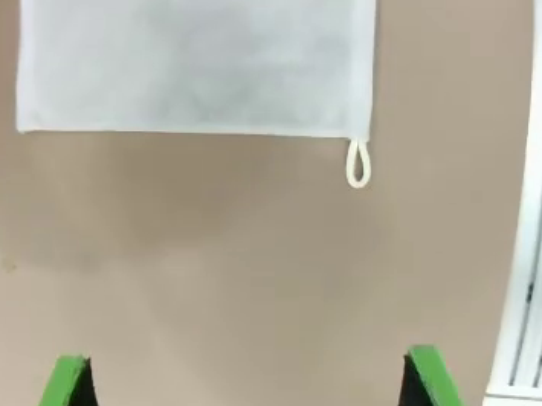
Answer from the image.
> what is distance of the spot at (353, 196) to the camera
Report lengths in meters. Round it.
0.44 metres
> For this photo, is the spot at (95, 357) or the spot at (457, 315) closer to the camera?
the spot at (457, 315)
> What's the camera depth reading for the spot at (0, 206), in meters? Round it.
0.55 metres
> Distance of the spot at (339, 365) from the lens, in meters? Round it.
0.48 metres
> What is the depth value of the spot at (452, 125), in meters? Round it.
0.41 metres
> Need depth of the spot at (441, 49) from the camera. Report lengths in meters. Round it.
0.40 metres
